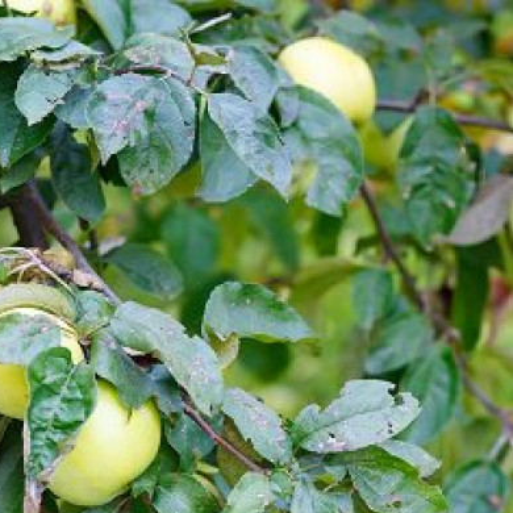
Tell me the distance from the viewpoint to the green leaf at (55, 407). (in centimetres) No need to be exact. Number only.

114

